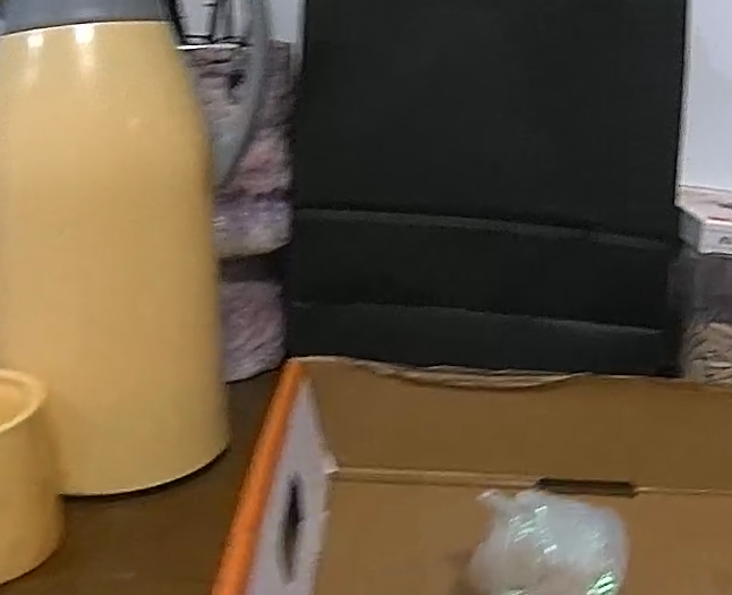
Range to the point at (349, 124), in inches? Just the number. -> 21.7
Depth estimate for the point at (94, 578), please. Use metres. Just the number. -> 0.362
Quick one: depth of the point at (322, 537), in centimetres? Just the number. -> 39.8
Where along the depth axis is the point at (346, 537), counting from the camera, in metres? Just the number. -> 0.400
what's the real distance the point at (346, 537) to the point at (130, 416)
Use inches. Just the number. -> 5.1
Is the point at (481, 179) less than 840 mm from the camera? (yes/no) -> Yes
